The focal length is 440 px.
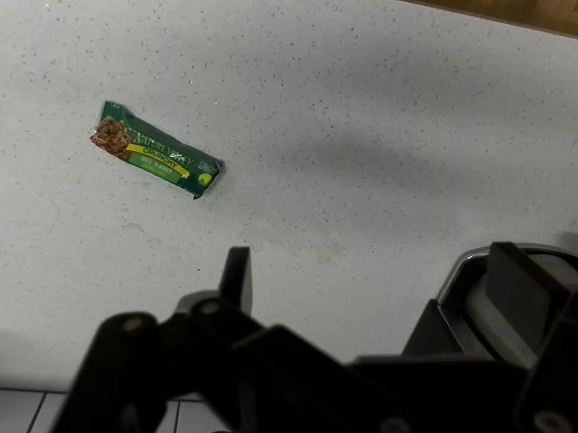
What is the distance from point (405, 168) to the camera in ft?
1.634

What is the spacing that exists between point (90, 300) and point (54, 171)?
0.634ft

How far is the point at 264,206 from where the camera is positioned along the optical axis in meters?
0.514

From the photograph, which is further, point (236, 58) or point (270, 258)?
point (270, 258)

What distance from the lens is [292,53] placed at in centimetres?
41.8

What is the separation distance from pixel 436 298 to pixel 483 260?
0.087 metres

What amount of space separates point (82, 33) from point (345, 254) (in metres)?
0.377

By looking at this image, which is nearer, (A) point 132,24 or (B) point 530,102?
(A) point 132,24

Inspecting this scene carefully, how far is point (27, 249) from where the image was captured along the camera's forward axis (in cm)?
52.7

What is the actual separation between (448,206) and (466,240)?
0.064 m

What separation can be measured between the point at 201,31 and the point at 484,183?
0.354 m

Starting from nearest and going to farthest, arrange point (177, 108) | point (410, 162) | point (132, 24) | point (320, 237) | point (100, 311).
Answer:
point (132, 24) → point (177, 108) → point (410, 162) → point (320, 237) → point (100, 311)

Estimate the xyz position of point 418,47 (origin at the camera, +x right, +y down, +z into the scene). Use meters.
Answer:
(0.125, -0.163, 0.422)

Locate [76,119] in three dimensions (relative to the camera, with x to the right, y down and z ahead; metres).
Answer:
(-0.214, -0.097, 0.440)

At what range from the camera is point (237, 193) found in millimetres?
501

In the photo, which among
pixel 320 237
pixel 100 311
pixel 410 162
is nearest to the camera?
pixel 410 162

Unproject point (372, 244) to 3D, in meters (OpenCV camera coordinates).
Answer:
(0.106, 0.035, 0.556)

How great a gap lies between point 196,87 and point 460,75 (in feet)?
0.864

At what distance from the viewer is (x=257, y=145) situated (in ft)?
1.541

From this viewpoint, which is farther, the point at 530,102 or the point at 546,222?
the point at 546,222

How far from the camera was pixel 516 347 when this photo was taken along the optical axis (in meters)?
0.523

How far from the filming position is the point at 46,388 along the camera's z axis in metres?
0.676

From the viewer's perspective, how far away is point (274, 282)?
1.912 ft
